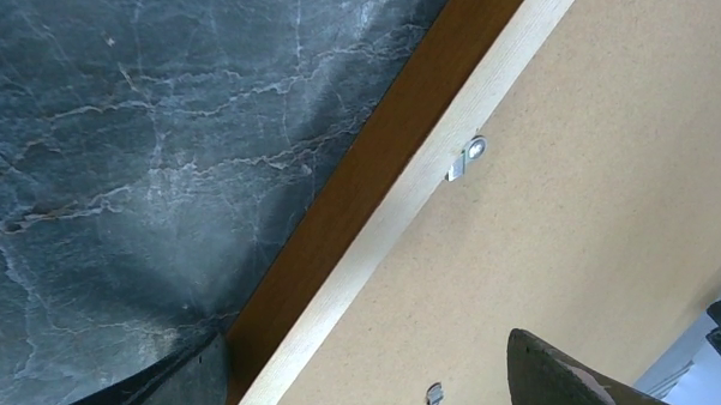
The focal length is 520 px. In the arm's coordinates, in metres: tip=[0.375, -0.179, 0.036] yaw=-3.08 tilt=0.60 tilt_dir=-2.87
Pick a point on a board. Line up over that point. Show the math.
Board: at (636, 165)
Where the gripper would land: (338, 307)
Error right in the picture ≈ 0.151 m
Error up in the picture ≈ -0.004 m
Picture right, in the arm's axes = (cos(yaw), sin(yaw)) = (cos(-3.08), sin(-3.08)) = (-0.998, -0.062)
Picture up, in the arm's axes = (-sin(yaw), cos(yaw)) = (0.062, -0.998)
Move = error right * picture right + error up * picture up = 0.151 * (-0.998, -0.062) + (-0.004) * (0.062, -0.998) = (-0.151, -0.005) m
New position = tip + move = (0.375, -0.179) + (-0.151, -0.005) = (0.224, -0.184) m
Length of the move = sqrt((-0.151)^2 + (-0.005)^2) = 0.151 m
Lined up to begin with (within 0.02 m)? 0.151 >= 0.02, so no
